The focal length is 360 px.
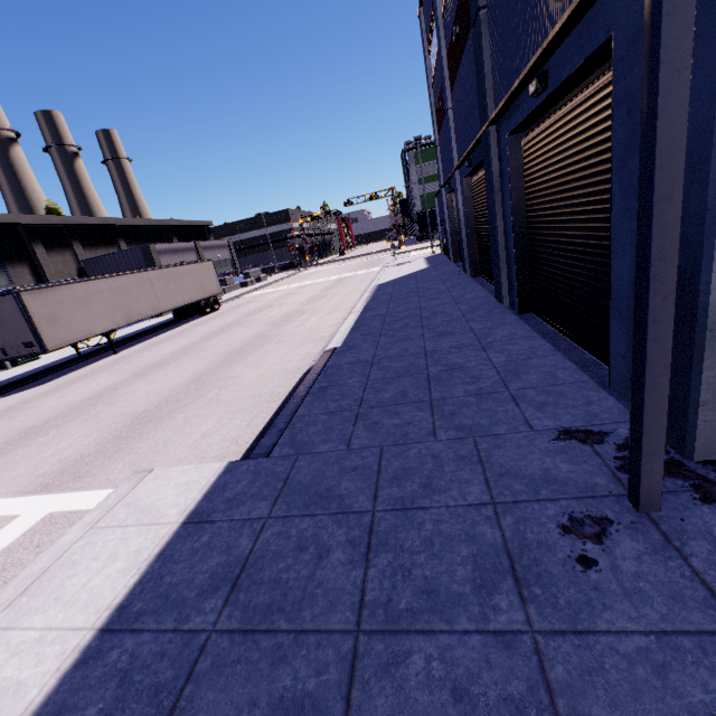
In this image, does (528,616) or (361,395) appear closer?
(528,616)

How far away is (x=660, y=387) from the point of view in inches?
110

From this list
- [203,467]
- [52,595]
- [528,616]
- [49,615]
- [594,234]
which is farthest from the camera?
[594,234]

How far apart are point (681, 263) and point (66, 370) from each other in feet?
73.0

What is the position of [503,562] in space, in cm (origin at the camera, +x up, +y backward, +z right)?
(-172, -302, 123)

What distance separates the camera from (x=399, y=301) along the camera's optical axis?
49.4 ft

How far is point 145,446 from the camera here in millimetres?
7293

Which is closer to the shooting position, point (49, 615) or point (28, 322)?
point (49, 615)

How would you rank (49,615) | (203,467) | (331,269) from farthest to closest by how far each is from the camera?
(331,269)
(203,467)
(49,615)

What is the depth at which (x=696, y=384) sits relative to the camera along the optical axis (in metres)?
3.38

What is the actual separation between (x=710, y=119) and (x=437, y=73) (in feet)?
69.0

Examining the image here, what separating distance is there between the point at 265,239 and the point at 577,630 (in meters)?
73.5

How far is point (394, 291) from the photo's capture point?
17.9 metres

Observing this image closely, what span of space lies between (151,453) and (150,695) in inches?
198

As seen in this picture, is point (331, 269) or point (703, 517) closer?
point (703, 517)

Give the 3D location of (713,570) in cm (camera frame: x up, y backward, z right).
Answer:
(-155, -262, 260)

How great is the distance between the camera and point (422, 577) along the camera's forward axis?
120 inches

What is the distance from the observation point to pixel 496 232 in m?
10.4

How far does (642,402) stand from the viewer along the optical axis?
2.86 meters

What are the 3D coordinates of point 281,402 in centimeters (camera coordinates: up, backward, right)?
(-99, -805, -172)

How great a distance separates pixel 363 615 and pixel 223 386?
26.9ft

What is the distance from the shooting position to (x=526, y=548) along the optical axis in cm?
309

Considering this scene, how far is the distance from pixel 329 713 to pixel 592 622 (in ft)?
6.10
